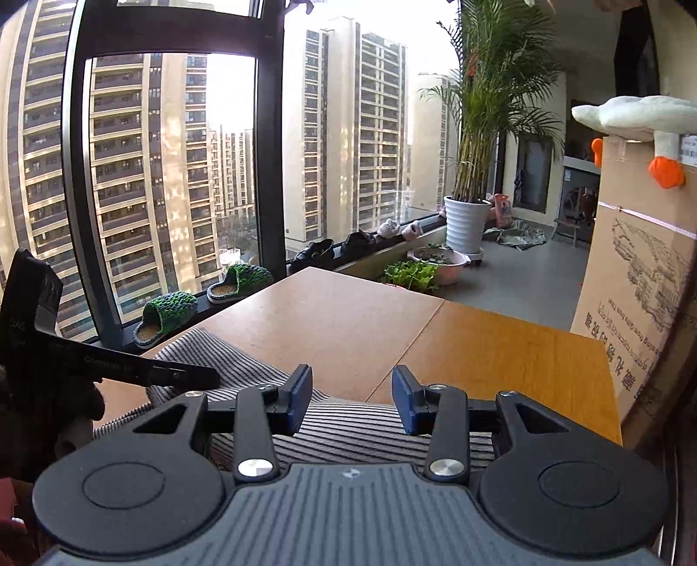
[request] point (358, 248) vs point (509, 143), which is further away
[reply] Point (509, 143), I'd say.
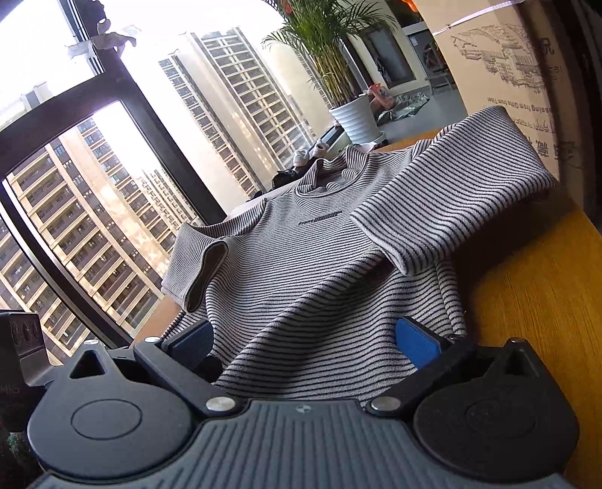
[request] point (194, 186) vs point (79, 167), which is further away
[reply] Point (194, 186), I'd say.
